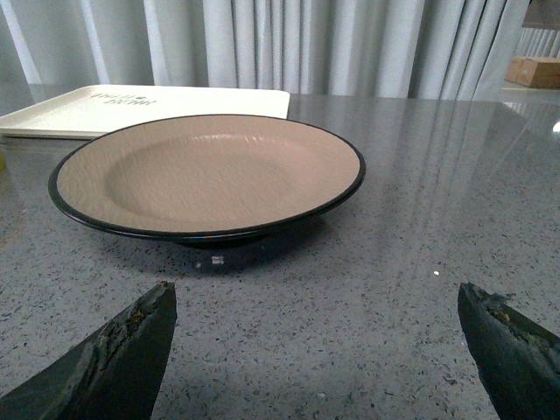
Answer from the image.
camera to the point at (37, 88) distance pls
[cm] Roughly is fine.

70 cm

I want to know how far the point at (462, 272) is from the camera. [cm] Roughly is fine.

23 cm

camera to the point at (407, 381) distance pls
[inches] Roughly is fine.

6 in

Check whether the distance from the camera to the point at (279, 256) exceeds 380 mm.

no

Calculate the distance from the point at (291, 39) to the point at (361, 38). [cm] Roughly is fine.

13 cm

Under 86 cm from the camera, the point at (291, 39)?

yes

